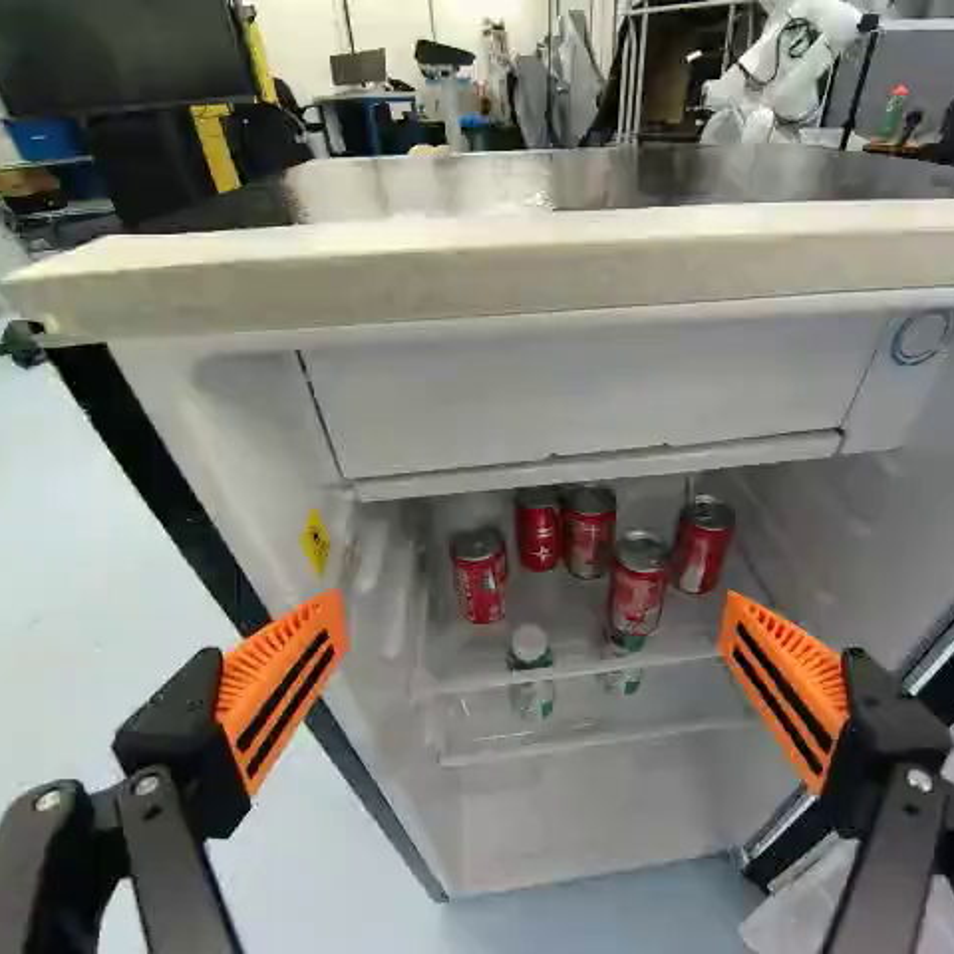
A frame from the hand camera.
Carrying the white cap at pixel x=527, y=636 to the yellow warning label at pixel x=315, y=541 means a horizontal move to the left in the frame.
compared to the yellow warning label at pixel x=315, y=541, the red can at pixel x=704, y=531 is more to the right in this shot.
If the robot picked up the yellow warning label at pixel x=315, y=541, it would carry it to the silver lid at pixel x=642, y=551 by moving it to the right in the frame.
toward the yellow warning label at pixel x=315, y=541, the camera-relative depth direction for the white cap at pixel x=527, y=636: closer
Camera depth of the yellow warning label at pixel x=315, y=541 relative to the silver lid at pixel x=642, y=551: closer.
